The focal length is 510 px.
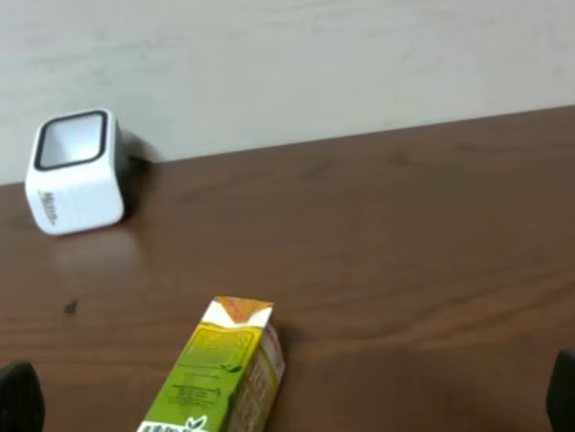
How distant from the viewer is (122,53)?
56.5cm

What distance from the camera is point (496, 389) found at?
0.28 metres

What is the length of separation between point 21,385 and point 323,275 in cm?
31.6

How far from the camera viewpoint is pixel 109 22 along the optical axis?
0.55 metres

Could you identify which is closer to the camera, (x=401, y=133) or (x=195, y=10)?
(x=195, y=10)

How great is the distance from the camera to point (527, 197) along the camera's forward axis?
0.44 metres

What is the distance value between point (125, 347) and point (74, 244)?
0.18 meters

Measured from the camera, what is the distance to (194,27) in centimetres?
55.1

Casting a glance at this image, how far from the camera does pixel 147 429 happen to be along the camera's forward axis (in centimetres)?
22.6

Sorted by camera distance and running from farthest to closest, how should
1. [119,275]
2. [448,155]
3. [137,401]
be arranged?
[448,155] → [119,275] → [137,401]

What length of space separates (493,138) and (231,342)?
41.2cm

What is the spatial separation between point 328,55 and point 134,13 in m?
0.21

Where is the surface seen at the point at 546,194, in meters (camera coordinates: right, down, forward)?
(0.228, -0.019, 0.445)

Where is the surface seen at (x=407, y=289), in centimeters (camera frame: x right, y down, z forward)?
(8.6, 5.3, 36.5)

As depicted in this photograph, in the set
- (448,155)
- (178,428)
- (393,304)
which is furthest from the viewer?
(448,155)

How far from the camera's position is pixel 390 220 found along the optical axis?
1.458ft

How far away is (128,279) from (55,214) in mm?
127

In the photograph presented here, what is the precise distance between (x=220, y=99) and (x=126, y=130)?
0.12 meters

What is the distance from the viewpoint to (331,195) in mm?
498

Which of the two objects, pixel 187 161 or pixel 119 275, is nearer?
pixel 119 275

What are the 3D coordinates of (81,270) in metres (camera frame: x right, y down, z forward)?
(-0.183, 0.049, 0.449)

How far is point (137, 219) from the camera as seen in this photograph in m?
0.52

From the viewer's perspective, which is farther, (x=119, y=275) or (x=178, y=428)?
(x=119, y=275)
